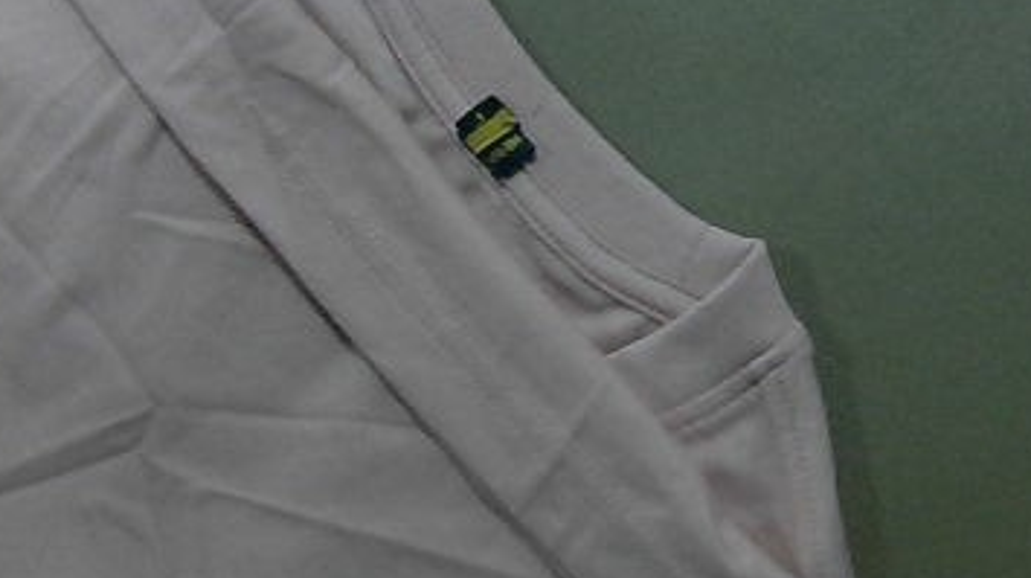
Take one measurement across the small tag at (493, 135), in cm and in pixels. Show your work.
Actual size ≈ 1.6 cm
Edge pixels: (474, 109), (518, 167)
Apparent size = √((518 − 474)² + (167 − 109)²) = 73 px
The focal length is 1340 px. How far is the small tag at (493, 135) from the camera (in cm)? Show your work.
Distance from the camera = focal length × actual size / apparent size = 1340 × 1.6 / 73 = 29.4 cm
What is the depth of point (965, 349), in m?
0.269
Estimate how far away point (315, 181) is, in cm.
29.8
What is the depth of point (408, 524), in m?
0.286
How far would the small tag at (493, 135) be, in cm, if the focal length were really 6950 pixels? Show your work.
Distance from the camera = focal length × actual size / apparent size = 6950 × 1.6 / 73 = 152.3 cm
